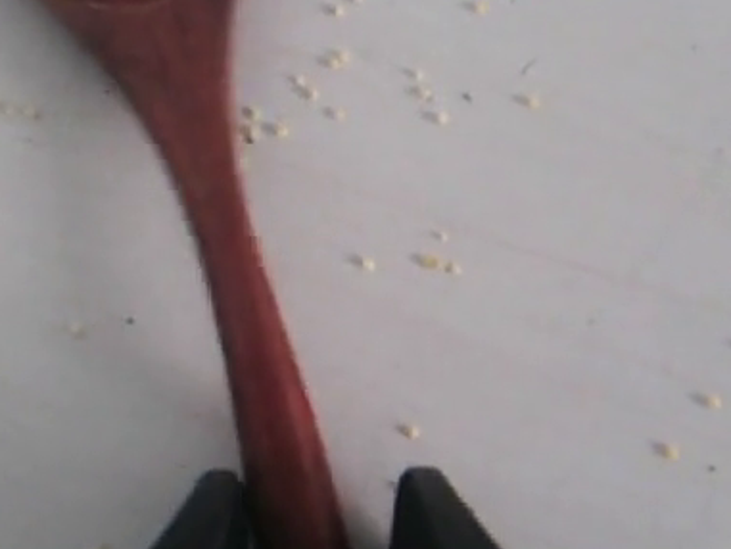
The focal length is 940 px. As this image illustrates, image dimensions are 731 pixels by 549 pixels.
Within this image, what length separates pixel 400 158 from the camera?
0.144 metres

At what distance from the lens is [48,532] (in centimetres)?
12.9

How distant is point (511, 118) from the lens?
14.6 cm

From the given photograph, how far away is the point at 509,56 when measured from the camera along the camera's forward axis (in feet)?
0.488

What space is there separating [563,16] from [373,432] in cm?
7.2

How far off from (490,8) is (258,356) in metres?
0.066

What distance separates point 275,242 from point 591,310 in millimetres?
47

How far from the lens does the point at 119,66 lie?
138 millimetres

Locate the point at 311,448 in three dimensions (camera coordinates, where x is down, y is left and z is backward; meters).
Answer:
(0.024, 0.007, -0.128)

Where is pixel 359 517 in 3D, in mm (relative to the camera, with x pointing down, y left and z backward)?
(34, 1, -130)

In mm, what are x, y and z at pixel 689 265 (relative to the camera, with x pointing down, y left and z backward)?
(-1, -48, -142)

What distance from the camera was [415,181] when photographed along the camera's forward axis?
143mm

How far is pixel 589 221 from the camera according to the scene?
14.3 centimetres

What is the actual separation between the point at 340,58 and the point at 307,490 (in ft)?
0.217

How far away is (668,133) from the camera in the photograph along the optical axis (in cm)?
14.7

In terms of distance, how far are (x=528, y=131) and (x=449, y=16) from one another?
2.2cm

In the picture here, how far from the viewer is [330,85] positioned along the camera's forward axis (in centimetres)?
14.6

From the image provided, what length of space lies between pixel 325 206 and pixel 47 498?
5.7 cm
